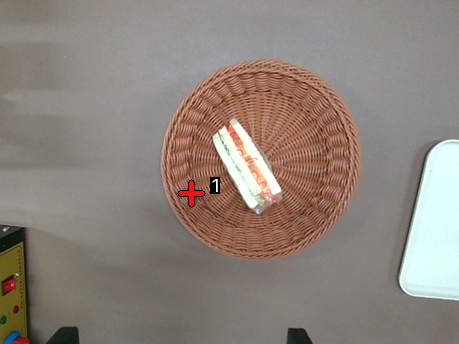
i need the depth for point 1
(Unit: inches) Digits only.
22.5

